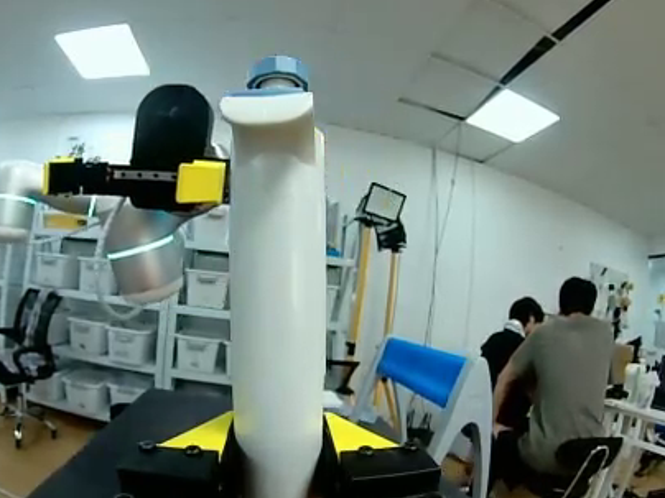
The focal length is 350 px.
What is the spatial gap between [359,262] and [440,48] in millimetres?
1476

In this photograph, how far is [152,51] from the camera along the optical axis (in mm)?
1906

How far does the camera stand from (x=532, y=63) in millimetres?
1683

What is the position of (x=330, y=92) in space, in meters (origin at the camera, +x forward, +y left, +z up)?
(2.489, -0.013, 1.203)

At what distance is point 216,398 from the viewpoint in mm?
906

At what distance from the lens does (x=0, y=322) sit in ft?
5.393

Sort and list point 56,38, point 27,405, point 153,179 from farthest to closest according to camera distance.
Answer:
1. point 27,405
2. point 56,38
3. point 153,179

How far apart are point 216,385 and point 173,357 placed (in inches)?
14.69

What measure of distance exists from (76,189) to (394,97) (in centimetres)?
260.9

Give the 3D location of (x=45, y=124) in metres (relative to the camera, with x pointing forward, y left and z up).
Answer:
(2.424, 2.757, 1.384)

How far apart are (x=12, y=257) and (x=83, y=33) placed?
1738 millimetres

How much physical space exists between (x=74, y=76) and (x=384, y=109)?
2.540 metres

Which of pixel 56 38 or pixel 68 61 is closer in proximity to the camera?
pixel 56 38

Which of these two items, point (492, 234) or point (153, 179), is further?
point (492, 234)

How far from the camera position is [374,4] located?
1.538 meters

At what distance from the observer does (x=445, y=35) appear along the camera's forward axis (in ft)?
5.567

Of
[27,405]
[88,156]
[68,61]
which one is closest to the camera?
[27,405]

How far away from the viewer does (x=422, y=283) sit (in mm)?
2934

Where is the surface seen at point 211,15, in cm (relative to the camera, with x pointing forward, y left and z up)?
(163.4, 64.1, 141.7)

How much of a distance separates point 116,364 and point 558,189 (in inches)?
183.88

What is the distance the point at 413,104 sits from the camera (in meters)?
2.509

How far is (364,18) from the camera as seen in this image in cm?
166.6

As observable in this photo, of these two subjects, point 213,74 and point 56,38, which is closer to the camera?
point 56,38
